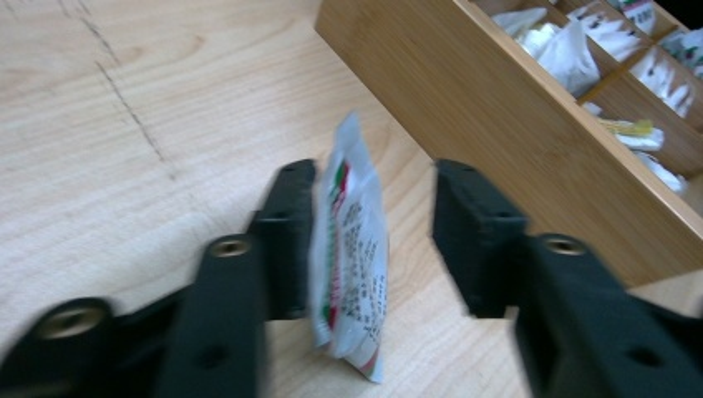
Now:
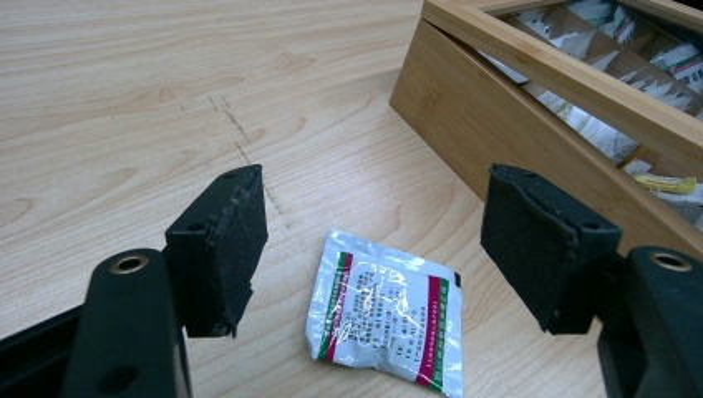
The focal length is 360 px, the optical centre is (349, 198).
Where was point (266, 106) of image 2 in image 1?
[146, 18]
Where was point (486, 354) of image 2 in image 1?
[423, 325]
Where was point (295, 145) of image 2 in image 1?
[188, 71]
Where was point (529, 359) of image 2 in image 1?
[470, 327]
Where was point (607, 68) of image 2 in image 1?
[556, 2]
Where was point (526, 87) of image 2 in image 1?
[481, 2]
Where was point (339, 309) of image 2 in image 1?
hidden
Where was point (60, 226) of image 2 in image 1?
out of view
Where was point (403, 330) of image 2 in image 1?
hidden
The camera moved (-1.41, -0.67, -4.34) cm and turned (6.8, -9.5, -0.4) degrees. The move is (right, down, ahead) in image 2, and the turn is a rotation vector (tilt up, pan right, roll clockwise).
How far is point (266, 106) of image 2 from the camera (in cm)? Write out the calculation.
Match in image 1: (146, 18)
Lens distortion: small
Corrected for the turn = (146, 18) rotated by (-6.8, 9.5, 0.4) degrees = (227, 78)
Shift in x = 227 − 266 = -39 px
Pixels from centre = 227 − 349 = -122 px
Depth = (focal length × move right − pixels from centre × move ahead) / shift = (360 × (-1.41) − (-122) × (-4.34)) / (-39) = (-507.6 − 529.48) / (-39) = -1037.08 / (-39) = 26.6 cm
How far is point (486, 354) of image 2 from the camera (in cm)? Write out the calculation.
Match in image 1: (423, 325)
Lens distortion: small
Corrected for the turn = (423, 325) rotated by (-6.8, 9.5, 0.4) degrees = (493, 384)
Shift in y = 384 − 354 = 30 px
Pixels from centre = 384 − 198 = 186 px
Depth = (focal length × move down − pixels from centre × move ahead) / shift = (360 × (-0.67) − 186 × (-4.34)) / 30 = (-241.2 − (-807.24)) / 30 = 566.04 / 30 = 18.9 cm
